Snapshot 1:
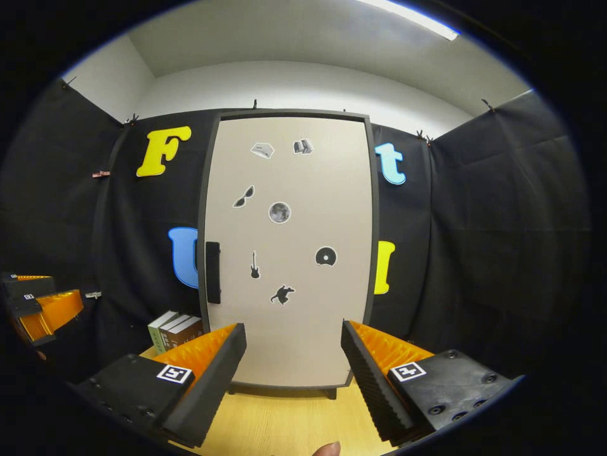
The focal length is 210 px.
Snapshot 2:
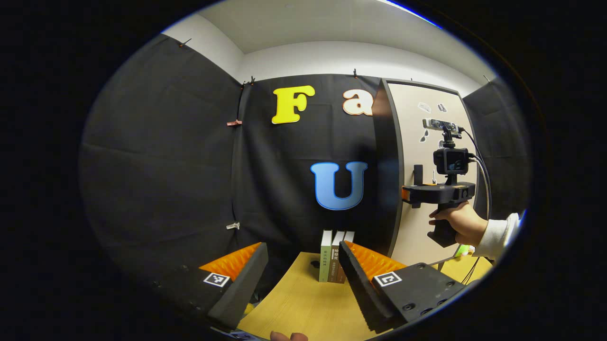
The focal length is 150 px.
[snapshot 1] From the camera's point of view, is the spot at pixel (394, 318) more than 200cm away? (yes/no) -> no
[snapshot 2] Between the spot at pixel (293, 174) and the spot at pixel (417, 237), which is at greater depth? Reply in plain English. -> Of the pair the spot at pixel (293, 174) and the spot at pixel (417, 237), the one farther out is the spot at pixel (293, 174).
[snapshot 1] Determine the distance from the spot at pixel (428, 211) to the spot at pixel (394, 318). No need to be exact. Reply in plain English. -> The spot at pixel (428, 211) and the spot at pixel (394, 318) sit about 75cm from each other.
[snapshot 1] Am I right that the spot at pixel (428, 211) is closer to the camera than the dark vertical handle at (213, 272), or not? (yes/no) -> no
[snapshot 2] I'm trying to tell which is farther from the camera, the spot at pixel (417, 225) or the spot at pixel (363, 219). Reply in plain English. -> Looking at the spot at pixel (417, 225) and the spot at pixel (363, 219), the one further back is the spot at pixel (363, 219).
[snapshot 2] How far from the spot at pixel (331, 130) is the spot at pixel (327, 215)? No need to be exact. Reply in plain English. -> The vector from the spot at pixel (327, 215) to the spot at pixel (331, 130) has a length of 60cm.
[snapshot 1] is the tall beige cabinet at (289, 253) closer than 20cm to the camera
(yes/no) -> no
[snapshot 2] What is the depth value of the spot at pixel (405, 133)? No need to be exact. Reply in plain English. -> In camera coordinates, the spot at pixel (405, 133) has a depth of 40cm.
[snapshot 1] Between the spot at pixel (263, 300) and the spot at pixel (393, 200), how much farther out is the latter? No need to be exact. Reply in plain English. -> The additional distance from the camera to the spot at pixel (393, 200), beyond the spot at pixel (263, 300), is 66cm.
